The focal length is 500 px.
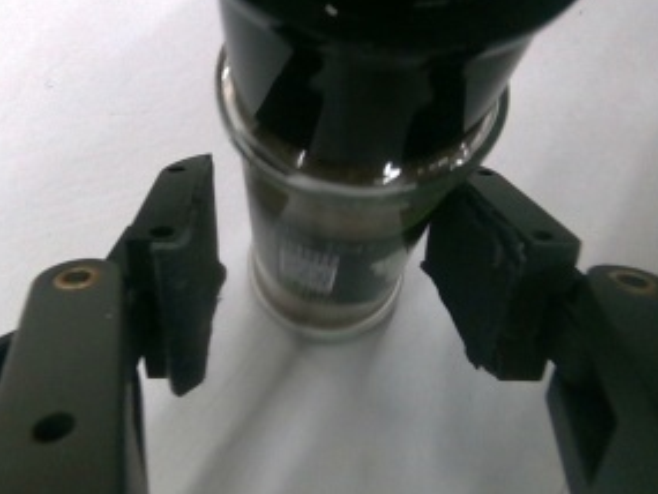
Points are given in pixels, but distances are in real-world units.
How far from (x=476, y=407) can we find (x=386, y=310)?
1.29 inches

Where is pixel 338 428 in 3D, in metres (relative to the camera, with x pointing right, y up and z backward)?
(0.002, -0.045, -0.125)

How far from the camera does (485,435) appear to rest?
127 mm

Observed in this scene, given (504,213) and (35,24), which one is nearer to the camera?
(504,213)

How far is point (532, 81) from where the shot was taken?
0.584ft

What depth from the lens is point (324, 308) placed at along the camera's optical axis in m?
0.111

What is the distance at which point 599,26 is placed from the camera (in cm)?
19.2

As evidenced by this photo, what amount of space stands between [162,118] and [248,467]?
0.110 meters

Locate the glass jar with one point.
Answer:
[329, 215]

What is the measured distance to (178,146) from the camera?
158mm

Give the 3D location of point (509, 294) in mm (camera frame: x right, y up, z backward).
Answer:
(22, -6, -64)

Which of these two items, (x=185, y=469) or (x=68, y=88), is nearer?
(x=185, y=469)

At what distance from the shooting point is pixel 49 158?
152 millimetres

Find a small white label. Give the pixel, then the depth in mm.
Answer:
(308, 271), 91 mm

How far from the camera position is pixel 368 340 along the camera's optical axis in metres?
0.135

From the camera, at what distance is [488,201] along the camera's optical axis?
72 millimetres

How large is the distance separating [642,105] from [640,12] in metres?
0.047

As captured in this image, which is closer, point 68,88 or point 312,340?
point 312,340

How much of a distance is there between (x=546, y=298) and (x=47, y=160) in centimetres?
14.9
